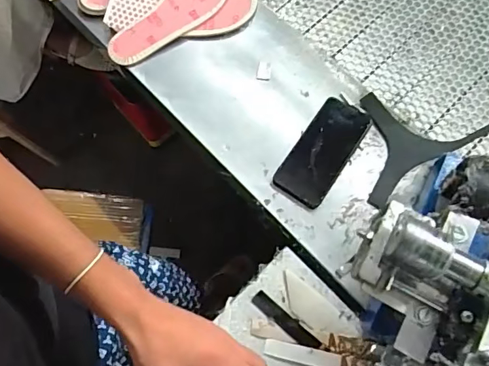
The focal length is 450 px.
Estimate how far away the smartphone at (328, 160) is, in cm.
66.3
